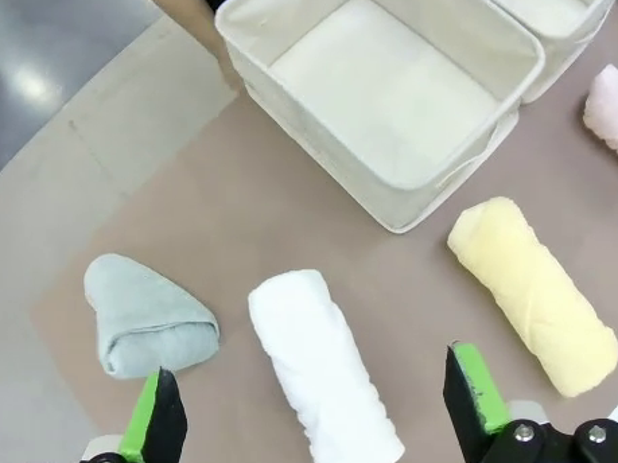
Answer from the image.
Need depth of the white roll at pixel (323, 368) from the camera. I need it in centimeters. Estimated at 45 cm.
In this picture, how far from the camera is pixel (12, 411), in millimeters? Pixel (12, 411) sits about 1452 mm away.
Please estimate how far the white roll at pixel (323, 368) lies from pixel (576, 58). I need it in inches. I'd say 20 in.
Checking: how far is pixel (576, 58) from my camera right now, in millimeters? Estimated at 549 mm.
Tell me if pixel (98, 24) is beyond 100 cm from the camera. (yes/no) yes
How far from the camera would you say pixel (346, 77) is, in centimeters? About 58 cm.
